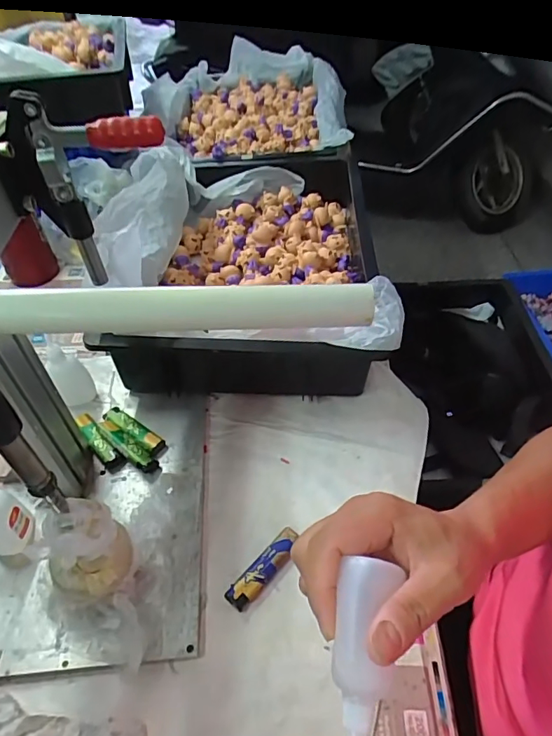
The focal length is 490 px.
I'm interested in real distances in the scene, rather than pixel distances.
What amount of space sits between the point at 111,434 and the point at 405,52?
7.596 feet

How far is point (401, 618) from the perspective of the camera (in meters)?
0.23

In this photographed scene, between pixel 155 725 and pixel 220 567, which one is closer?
pixel 155 725

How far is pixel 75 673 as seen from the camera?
378mm

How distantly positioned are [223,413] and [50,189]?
0.28 metres

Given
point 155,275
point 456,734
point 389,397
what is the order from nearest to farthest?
1. point 456,734
2. point 389,397
3. point 155,275

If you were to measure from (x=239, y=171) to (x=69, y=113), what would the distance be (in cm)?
26.7

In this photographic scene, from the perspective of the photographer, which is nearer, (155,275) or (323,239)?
(155,275)

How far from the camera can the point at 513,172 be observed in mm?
1869

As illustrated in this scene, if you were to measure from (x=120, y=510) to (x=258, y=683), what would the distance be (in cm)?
19.7

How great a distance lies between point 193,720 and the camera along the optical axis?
353 millimetres

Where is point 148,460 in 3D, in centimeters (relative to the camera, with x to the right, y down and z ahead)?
(-12.6, 9.1, 48.7)

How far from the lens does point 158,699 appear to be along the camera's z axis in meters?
0.36

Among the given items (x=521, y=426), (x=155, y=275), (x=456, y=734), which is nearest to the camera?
(x=456, y=734)

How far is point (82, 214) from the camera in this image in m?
0.42

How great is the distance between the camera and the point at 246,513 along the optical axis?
0.47 m

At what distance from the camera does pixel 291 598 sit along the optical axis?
1.359 feet

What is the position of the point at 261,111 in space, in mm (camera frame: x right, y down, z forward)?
(-27, -485, 930)

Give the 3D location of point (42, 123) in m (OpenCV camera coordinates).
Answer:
(-0.174, -0.182, 0.366)

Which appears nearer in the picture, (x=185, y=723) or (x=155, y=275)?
(x=185, y=723)

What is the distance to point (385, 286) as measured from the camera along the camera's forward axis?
52.9cm

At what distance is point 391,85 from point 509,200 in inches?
28.42

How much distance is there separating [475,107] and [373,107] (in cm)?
55.1
